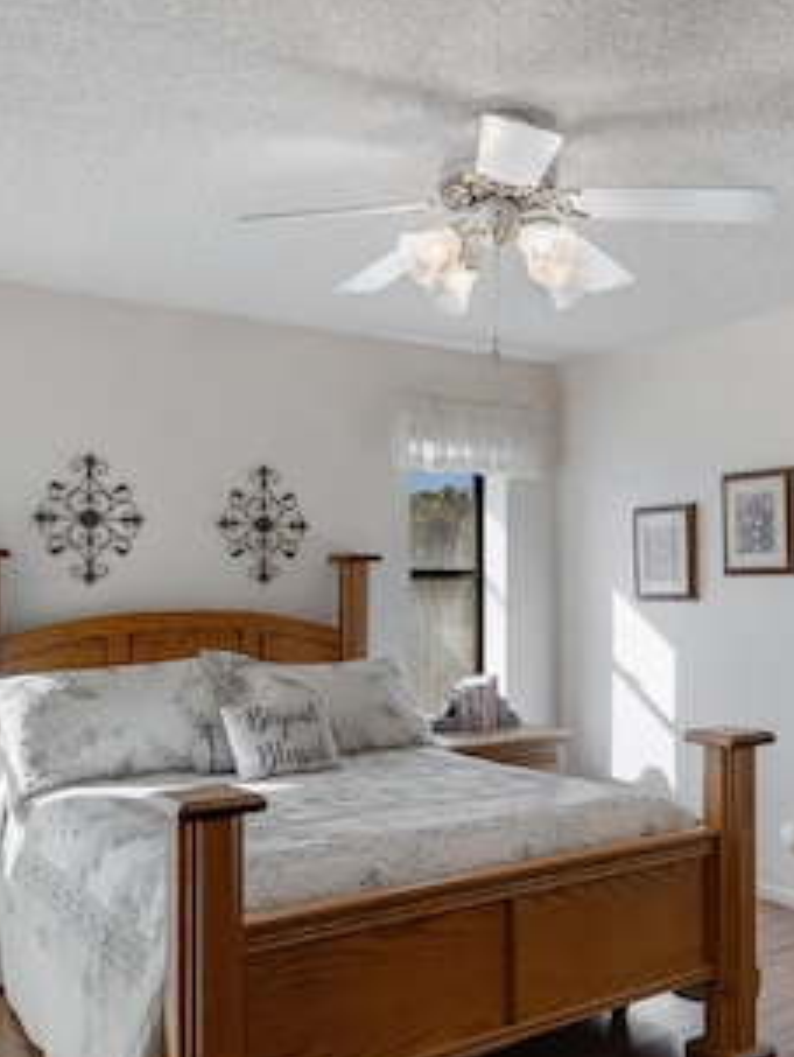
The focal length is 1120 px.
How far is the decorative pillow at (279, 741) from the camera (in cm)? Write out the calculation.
Edges: (229, 751), (330, 724)
True size ≈ 34.5 cm
Size in the image = √((330 − 229)² + (751 − 724)²) = 105 px
Depth = focal length × true size / size in the image = 1120 × 34.5 / 105 = 368.0 cm
